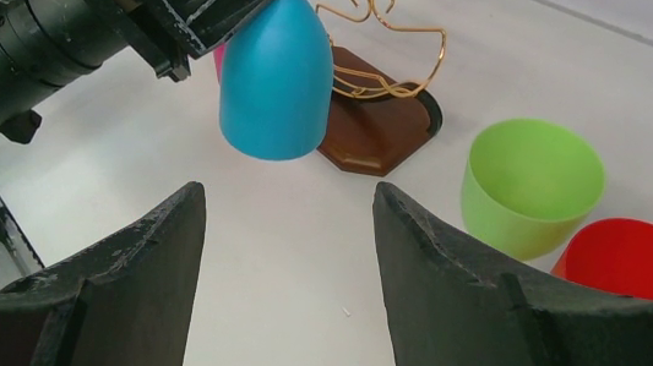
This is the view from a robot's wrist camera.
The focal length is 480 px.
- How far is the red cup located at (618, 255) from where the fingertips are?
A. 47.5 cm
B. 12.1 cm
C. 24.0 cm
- C
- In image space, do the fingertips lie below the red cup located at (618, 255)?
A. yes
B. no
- B
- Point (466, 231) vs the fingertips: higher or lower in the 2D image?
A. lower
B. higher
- A
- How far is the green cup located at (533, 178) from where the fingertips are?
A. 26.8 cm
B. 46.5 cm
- A
